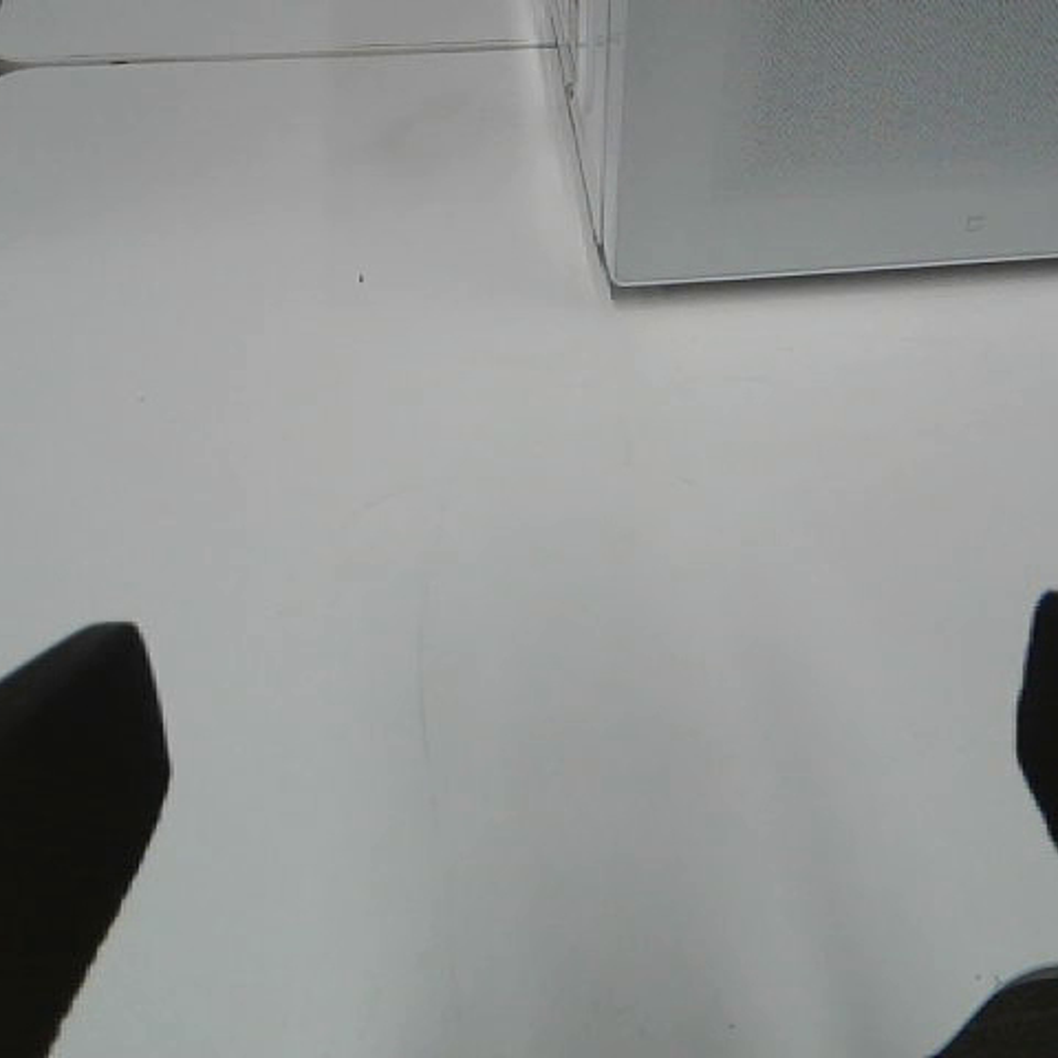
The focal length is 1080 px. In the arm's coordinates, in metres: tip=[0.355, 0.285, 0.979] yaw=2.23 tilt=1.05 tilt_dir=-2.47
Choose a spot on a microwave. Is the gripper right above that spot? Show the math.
Microwave: pixel (951, 133)
Spot straight below the gripper: below the picture
Offset right in the picture ≈ 0.157 m
Offset up in the picture ≈ 0.368 m
Picture right, in the arm's axes = (cos(yaw), sin(yaw)) = (cos(2.23), sin(2.23)) = (-0.612, 0.790)
Picture up, in the arm's axes = (-sin(yaw), cos(yaw)) = (-0.790, -0.612)
Move = offset right × picture right + offset up × picture up = 0.157 × (-0.612, 0.790) + 0.368 × (-0.790, -0.612) = (-0.387, -0.101) m
Goal = tip + move = (0.355, 0.285) + (-0.387, -0.101) = (-0.032, 0.184) m
Length of the move = √((-0.387)² + (-0.101)²) = 0.400 m
Lined up (within 0.02 m)? 0.400 ≥ 0.02, so no
